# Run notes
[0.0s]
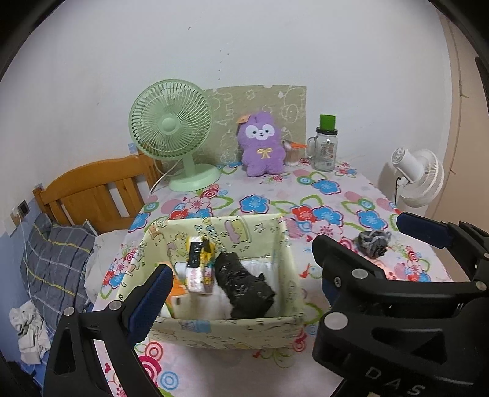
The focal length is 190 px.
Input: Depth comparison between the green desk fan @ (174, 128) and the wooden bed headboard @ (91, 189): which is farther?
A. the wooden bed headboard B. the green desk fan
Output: A. the wooden bed headboard
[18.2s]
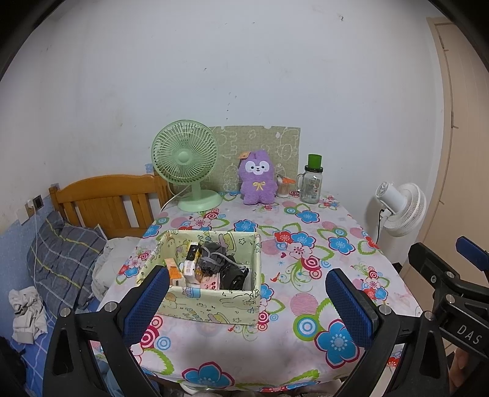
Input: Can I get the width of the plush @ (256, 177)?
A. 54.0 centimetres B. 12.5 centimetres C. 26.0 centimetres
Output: B. 12.5 centimetres
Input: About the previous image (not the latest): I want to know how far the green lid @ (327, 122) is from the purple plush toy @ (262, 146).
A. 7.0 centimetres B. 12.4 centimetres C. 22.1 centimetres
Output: C. 22.1 centimetres
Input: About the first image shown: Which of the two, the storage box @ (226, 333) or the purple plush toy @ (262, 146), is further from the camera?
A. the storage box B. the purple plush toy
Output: B. the purple plush toy
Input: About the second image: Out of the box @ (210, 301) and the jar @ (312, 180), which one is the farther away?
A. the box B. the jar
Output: B. the jar
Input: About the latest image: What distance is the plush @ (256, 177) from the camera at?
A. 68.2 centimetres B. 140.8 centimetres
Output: A. 68.2 centimetres
